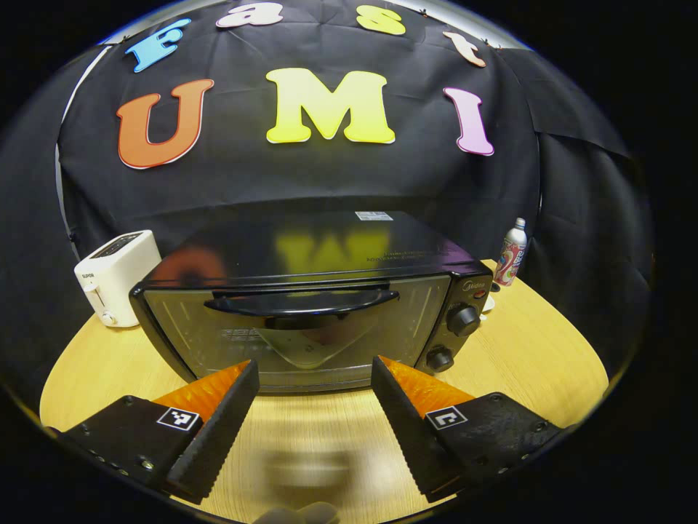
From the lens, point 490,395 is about 7 cm away.
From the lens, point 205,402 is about 7 cm away.
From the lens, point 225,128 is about 40 cm away.
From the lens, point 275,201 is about 51 cm away.
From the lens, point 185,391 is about 8 cm away.
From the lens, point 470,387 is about 23 cm away.
